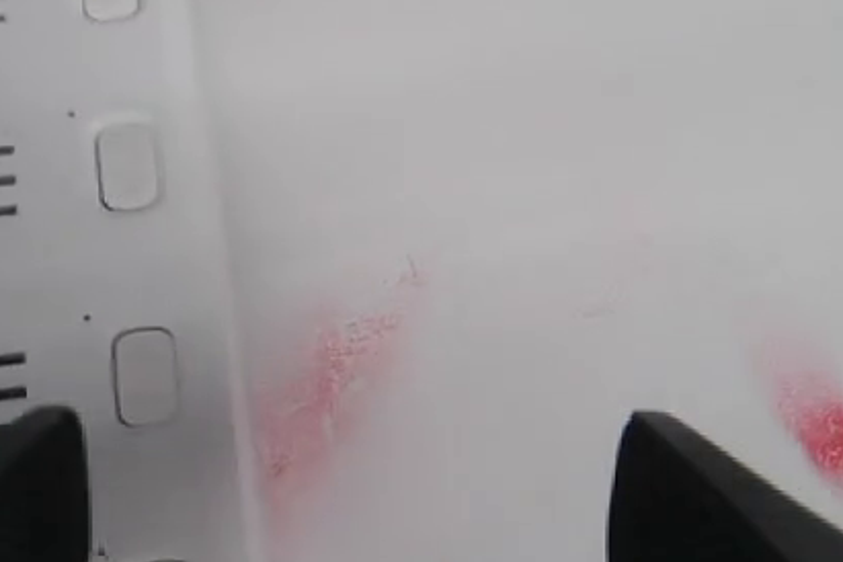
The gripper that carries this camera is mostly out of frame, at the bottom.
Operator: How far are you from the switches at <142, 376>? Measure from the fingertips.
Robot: roughly 78 mm
